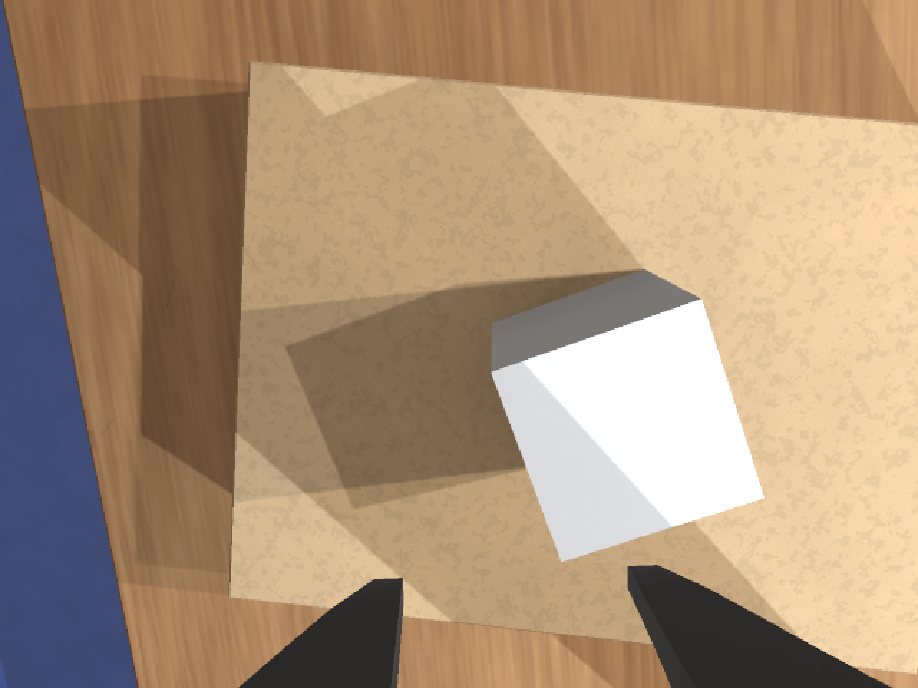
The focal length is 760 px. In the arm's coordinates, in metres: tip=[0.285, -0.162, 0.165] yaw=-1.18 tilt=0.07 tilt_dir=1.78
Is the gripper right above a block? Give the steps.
Block: at (621, 412)
Where the gripper would land: (505, 393)
Gap right in the image ≈ 0.027 m
Gap up in the image ≈ 0.013 m, ignoring height (the point only appears below the landing spot because of the viewpoint)
Image right, in the arm's axes = (cos(yaw), sin(yaw)) = (cos(-1.18), sin(-1.18)) = (0.381, -0.925)
Image up, in the arm's axes = (-sin(yaw), cos(yaw)) = (0.925, 0.381)
Move = gap right × image right + gap up × image up = 0.027 × (0.381, -0.925) + 0.013 × (0.925, 0.381) = (0.022, -0.020) m
Goal = tip + move = (0.285, -0.162) + (0.022, -0.020) = (0.307, -0.182) m
Length of the move = √(0.022² + (-0.020)²) = 0.030 m
Lined up (within 0.02 m)? 0.030 ≥ 0.02, so no
